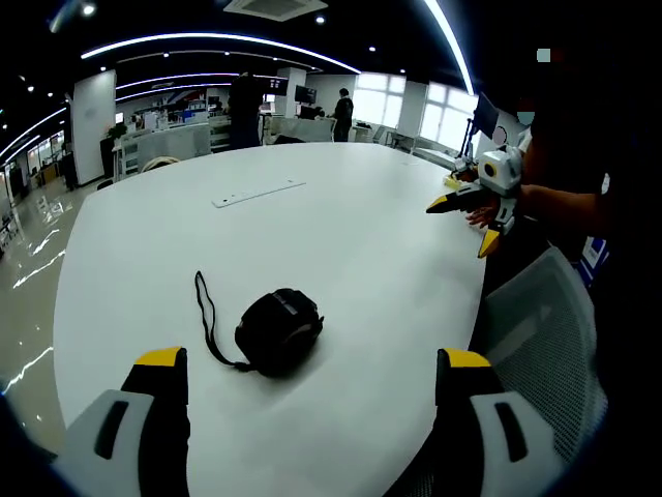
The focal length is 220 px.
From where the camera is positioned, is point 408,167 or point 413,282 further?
point 408,167

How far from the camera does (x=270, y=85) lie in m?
2.658

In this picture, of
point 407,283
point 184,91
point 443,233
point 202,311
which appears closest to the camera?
point 202,311

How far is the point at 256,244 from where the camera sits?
0.379 m

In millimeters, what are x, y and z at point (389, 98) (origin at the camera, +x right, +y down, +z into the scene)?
(1924, -4277, 4883)

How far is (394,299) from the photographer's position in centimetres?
31.6

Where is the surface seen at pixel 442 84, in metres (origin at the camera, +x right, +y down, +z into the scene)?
(3.147, -4.306, 3.774)

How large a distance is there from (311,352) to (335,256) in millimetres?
189

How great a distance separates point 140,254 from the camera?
305 mm

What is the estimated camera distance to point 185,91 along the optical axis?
3.904 metres

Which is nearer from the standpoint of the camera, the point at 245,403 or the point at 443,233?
the point at 245,403

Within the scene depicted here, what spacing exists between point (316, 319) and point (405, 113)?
20.747 feet

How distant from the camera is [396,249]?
1.415 feet

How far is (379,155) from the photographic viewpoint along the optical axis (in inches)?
51.40

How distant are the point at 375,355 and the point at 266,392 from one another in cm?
13.6

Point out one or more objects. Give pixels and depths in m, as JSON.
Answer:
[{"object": "tape measure", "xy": [280, 328], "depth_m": 0.171}]

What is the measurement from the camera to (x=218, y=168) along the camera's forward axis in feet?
2.371

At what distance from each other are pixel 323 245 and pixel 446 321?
256 mm
